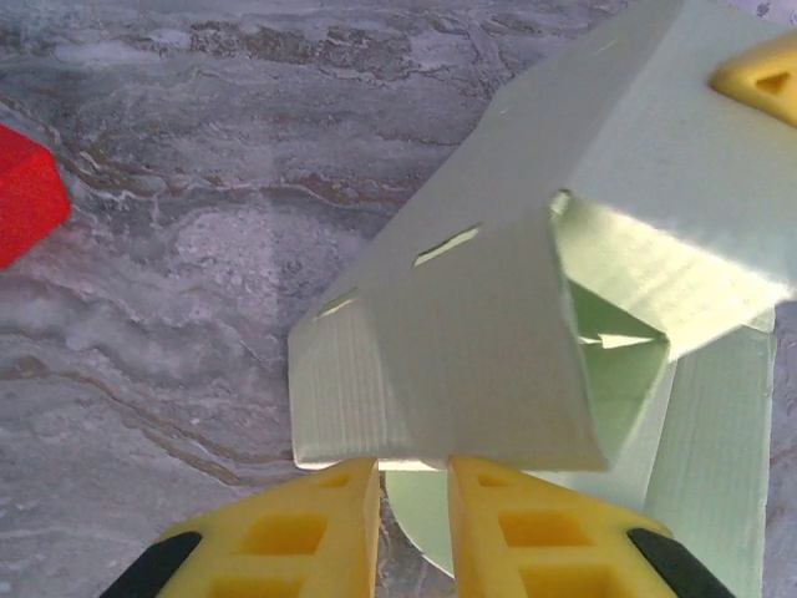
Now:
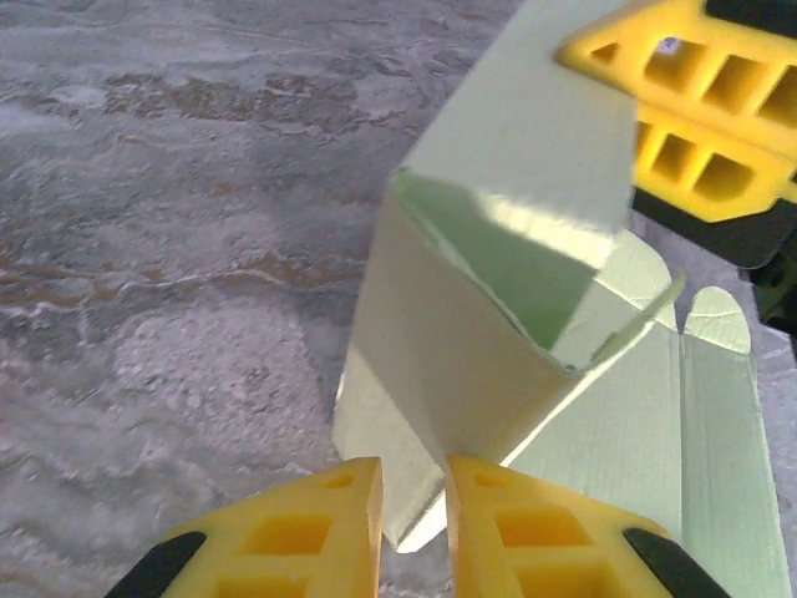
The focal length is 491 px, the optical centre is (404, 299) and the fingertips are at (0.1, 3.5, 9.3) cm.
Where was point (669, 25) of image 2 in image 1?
out of view
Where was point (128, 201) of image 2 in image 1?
[200, 121]
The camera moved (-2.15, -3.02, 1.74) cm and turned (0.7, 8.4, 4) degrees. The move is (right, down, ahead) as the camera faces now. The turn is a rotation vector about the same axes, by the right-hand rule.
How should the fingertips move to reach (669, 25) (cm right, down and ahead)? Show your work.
Same point in image 1: out of view, so can't triangulate
Depth ≈ 10.2 cm
Right of the camera = (x − centre x) × depth / focal length = (669 − 404) × 10.2 / 491 = 5.5 cm
Down from the camera = (y − centre y) × depth / focal length = (25 − 299) × 10.2 / 491 = -5.7 cm
Offset = (right, down, depth) − fingertips = (5.5, -5.7, 10.2) − (0.1, 3.5, 9.3) = (5.4, -9.2, 0.9) cm
Is that point where the fingertips would close? no
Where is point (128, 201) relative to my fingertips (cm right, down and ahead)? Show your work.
Same point in image 1: (200, 121)
Lens distortion: small
Without the rotation = (200, 121) rotated by (-0.7, -8.4, -4) degrees = (98, 132)
Disparity in y = 132 − 201 = -69 px
Pixels from centre = 132 − 299 = -167 px
Depth = (focal length × move down − pixels from centre × move ahead) / disparity = (491 × (-3.02) − (-167) × 1.74) / (-69) = (-1482.82 − (-290.58)) / (-69) = -1192.24 / (-69) = 17.3 cm
Right of the camera = (x − centre x) × depth / focal length = (128 − 404) × 17.3 / 491 = -9.7 cm
Down from the camera = (y − centre y) × depth / focal length = (201 − 299) × 17.3 / 491 = -3.5 cm
Offset = (right, down, depth) − fingertips = (-9.7, -3.5, 17.3) − (0.1, 3.5, 9.3) = (-9.8, -7.0, 8.0) cm
Is that point where the fingertips would close? no
